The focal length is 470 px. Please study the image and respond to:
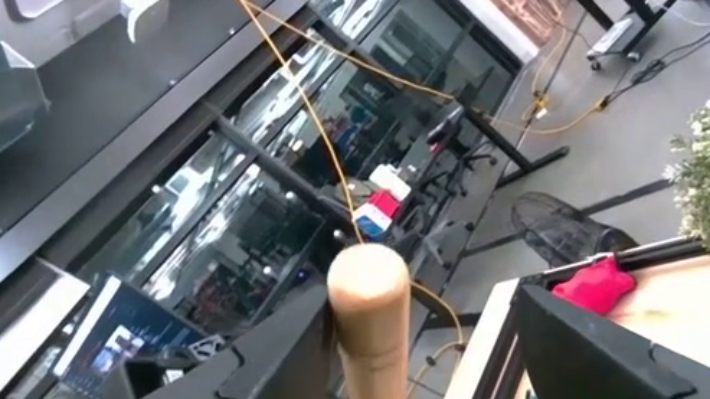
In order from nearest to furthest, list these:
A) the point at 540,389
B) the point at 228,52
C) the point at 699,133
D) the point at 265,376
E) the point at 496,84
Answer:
the point at 265,376, the point at 540,389, the point at 699,133, the point at 228,52, the point at 496,84

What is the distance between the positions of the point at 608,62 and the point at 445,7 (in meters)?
1.769

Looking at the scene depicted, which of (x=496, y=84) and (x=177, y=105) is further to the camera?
(x=496, y=84)

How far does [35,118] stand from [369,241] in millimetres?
2289

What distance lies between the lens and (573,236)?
5.366ft

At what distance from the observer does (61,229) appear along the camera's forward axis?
10.478 ft

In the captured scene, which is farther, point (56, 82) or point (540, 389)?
point (56, 82)

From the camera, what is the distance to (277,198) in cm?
386.9

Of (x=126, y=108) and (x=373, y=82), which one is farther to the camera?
(x=373, y=82)

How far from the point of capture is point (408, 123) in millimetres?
4280

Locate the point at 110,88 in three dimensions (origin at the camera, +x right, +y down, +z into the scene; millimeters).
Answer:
(-1689, -765, 3377)

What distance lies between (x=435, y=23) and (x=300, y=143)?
1.849m

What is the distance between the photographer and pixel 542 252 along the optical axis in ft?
5.568

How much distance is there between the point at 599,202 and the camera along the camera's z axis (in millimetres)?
2329

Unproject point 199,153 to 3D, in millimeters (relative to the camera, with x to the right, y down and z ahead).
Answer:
(-1201, -354, 3735)

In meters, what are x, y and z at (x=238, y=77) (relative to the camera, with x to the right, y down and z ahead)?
(-0.913, -0.965, 3.805)

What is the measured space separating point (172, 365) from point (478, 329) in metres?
0.783

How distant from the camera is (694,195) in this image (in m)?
0.392

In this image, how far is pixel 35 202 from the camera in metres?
3.088

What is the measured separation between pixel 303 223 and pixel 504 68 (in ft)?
8.733

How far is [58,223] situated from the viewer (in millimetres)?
3131

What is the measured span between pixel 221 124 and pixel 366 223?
5.835ft

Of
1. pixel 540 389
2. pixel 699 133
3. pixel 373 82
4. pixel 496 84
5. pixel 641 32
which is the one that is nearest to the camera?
pixel 540 389
